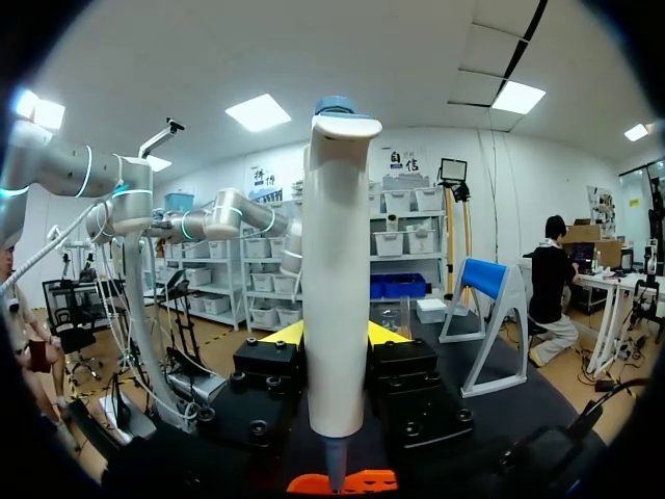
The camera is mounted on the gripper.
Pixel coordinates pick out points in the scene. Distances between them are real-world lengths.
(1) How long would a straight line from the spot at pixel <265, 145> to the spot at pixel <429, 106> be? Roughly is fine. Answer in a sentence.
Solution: The Euclidean distance from the spot at pixel <265, 145> to the spot at pixel <429, 106> measures 8 feet.
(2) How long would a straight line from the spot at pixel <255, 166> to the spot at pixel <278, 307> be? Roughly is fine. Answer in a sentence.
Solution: The Euclidean distance from the spot at pixel <255, 166> to the spot at pixel <278, 307> measures 7 feet.
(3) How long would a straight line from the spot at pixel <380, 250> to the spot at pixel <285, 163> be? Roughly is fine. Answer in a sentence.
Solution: The Euclidean distance from the spot at pixel <380, 250> to the spot at pixel <285, 163> measures 6 feet.
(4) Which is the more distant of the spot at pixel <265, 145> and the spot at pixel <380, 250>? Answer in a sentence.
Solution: Between the spot at pixel <265, 145> and the spot at pixel <380, 250>, the object deeper in the scene is the spot at pixel <265, 145>.
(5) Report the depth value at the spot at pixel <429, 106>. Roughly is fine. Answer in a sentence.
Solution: From the viewpoint of this photo, the spot at pixel <429, 106> is 7 feet away.
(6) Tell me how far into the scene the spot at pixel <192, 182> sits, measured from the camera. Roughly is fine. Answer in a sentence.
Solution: The spot at pixel <192, 182> is at a depth of 12 feet.
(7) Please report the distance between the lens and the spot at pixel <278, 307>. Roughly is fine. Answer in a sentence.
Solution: The spot at pixel <278, 307> appears at a camera distance of 8 feet.
